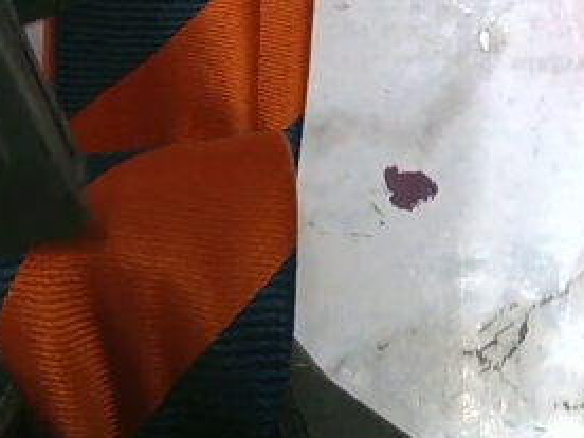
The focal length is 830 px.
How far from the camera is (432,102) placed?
152 millimetres

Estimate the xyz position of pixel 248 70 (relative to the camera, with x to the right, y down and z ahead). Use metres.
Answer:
(-0.008, -0.025, 0.140)

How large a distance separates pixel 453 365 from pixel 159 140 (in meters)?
0.068

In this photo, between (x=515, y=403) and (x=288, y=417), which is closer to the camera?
(x=288, y=417)

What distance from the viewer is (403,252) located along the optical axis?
15.4 cm

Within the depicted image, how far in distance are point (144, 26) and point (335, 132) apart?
3.9 centimetres

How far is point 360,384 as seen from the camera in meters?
0.156

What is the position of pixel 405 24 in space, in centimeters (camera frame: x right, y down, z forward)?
(2.0, -3.4, 15.0)

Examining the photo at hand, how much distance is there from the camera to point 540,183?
15.5 cm

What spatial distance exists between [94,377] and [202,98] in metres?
0.058

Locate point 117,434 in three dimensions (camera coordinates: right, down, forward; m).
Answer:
(-0.022, 0.027, 0.100)

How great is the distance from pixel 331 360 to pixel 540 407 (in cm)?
4.0

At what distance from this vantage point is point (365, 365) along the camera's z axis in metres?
0.156

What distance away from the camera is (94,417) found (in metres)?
0.098

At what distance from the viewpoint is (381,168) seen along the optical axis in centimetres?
15.2

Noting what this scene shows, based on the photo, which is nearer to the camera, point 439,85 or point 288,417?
point 288,417

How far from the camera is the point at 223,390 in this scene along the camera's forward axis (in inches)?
4.04

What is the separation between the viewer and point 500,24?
0.151 m

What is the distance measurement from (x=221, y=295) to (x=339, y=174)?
0.055m

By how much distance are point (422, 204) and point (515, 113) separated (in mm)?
23

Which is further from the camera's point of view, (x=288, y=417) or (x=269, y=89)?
(x=269, y=89)
